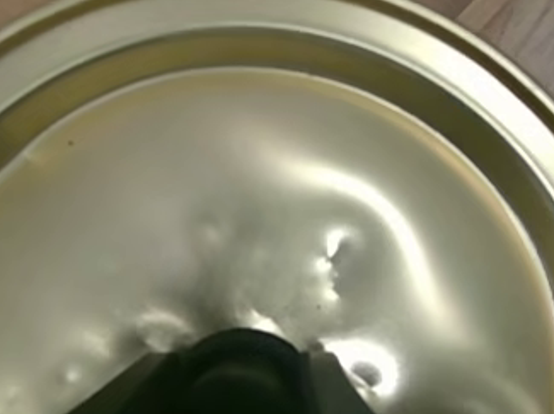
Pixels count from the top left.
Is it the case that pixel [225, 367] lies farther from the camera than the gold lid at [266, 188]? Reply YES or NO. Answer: NO
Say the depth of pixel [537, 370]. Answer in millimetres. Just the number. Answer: 135
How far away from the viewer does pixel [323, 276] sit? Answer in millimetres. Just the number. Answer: 139
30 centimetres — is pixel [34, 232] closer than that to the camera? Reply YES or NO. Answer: YES
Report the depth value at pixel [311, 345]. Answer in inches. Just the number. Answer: 5.4
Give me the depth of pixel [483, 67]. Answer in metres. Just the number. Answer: 0.128
